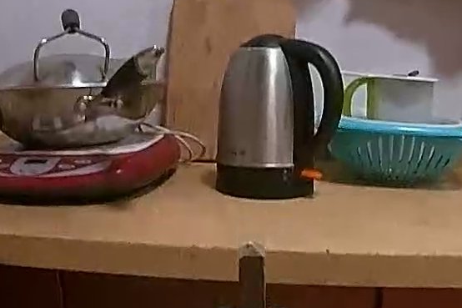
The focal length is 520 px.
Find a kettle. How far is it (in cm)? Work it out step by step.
Location: (268, 143)
Edge pixels: (220, 113), (339, 121)
Apparent span = sqrt((339 - 220)^2 + (121 - 113)^2) = 119 px
True span: about 17.4 cm
Distance = focal length * true span / apparent span = 520 * 17.4 / 119 = 76.0 cm
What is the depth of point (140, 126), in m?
0.873
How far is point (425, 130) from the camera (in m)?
0.758
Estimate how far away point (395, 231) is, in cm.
59.3
